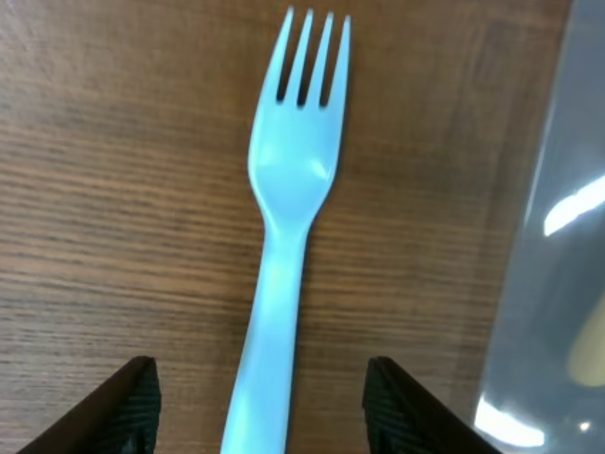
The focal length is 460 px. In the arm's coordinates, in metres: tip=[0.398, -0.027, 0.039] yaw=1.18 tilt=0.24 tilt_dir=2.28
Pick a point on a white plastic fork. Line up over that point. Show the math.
White plastic fork: at (296, 142)
Going straight down, the gripper lands at: (246, 284)
Error right in the image ≈ 0.014 m
Error up in the image ≈ 0.045 m
Image right, in the arm's axes = (cos(yaw), sin(yaw)) = (cos(1.18), sin(1.18)) = (0.381, 0.925)
Image up, in the arm's axes = (-sin(yaw), cos(yaw)) = (-0.925, 0.381)
Move = error right * image right + error up * image up = 0.014 * (0.381, 0.925) + 0.045 * (-0.925, 0.381) = (-0.036, 0.030) m
Goal = tip + move = (0.398, -0.027) + (-0.036, 0.030) = (0.362, 0.003) m
Distance to move = sqrt((-0.036)^2 + 0.030^2) = 0.047 m
Lined up to begin with (within 0.02 m)? 0.047 >= 0.02, so no
